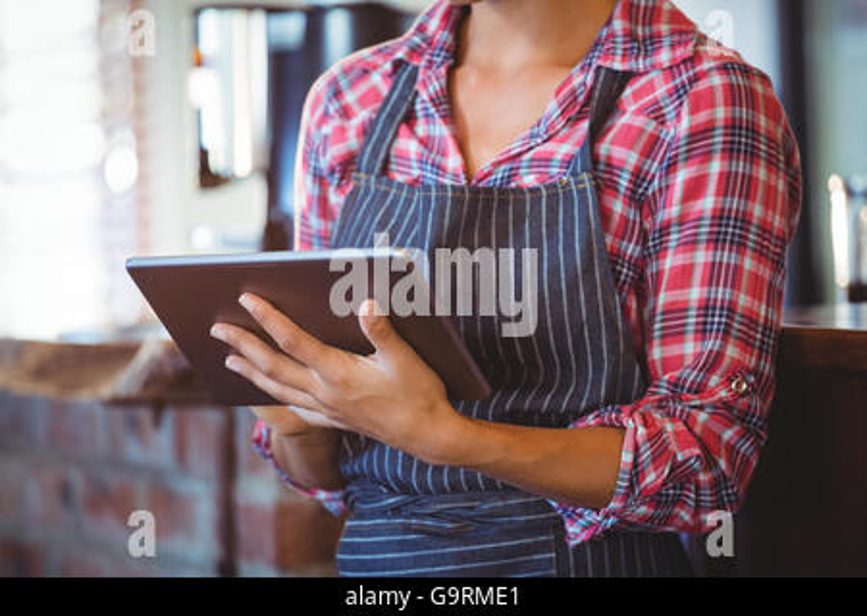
For the apron bib, is its width over 37cm?
No.
I want the one farther from the camera, the red brick located at column 288, row 534 or the shirt cuff located at column 307, row 491.
The red brick.
What's your best estimate of how long the rolled-up sleeve located at column 708, row 308 is?
Around 37cm.
Along the viewing direction, how far away is the tablet?
Around 113cm.
